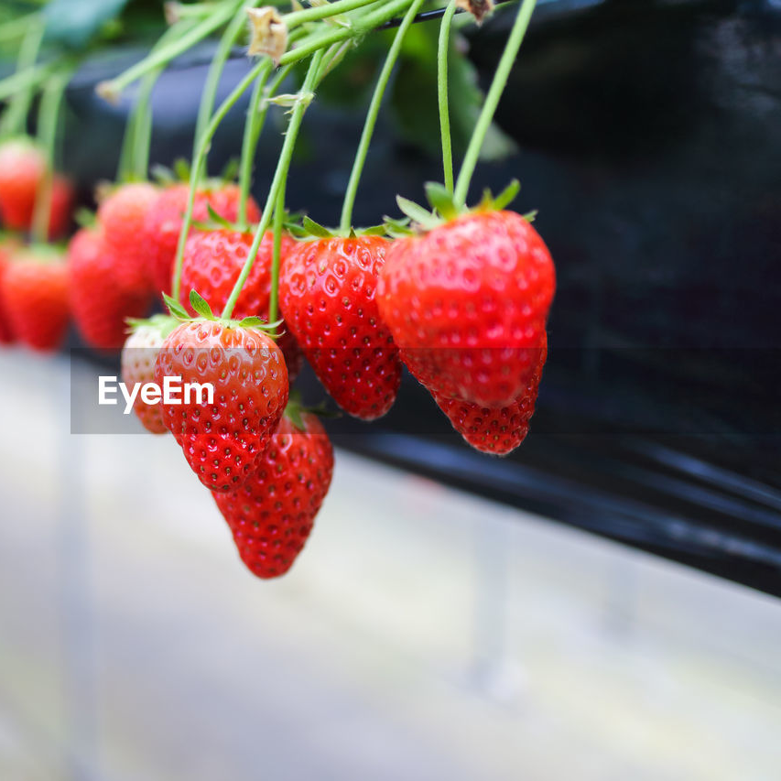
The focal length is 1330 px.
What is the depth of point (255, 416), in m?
0.31
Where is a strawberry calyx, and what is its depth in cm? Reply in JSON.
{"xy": [446, 209], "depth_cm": 28.0}
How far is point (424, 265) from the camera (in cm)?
27.9
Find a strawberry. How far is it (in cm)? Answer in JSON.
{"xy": [471, 305], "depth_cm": 27.5}
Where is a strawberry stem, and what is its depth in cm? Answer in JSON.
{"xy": [278, 176], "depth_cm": 29.2}
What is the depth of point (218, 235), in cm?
34.6
